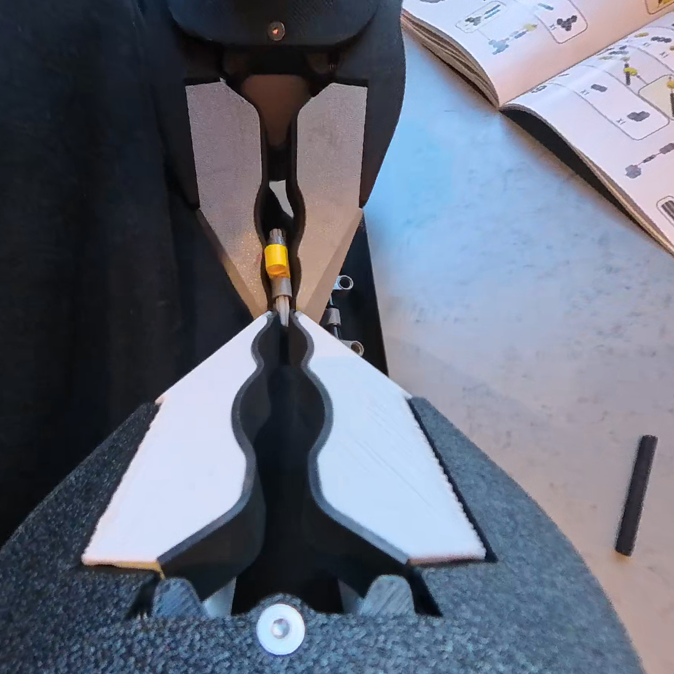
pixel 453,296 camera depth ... 0.219 metres
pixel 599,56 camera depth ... 0.257 metres
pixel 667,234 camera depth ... 0.213 metres
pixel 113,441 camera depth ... 0.078 metres
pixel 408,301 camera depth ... 0.222 metres
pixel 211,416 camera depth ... 0.087 metres
